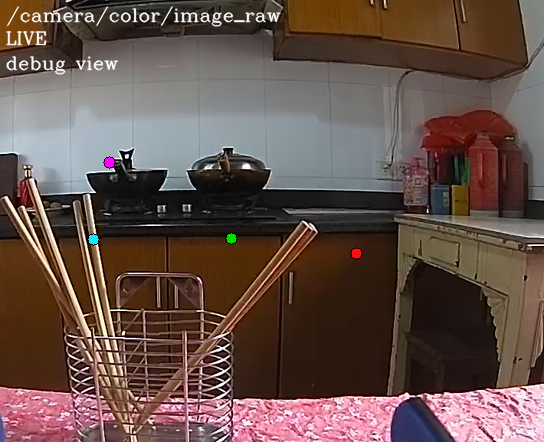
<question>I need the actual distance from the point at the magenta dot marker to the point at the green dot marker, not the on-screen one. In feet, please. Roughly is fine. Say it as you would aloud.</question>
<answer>three feet</answer>
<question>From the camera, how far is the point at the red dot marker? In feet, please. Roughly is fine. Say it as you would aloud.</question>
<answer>five feet</answer>
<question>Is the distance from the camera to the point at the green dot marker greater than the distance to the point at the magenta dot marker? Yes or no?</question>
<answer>no</answer>
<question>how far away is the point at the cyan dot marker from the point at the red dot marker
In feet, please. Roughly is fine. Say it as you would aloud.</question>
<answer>four feet</answer>
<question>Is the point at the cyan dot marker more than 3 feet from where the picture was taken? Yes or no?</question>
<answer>no</answer>
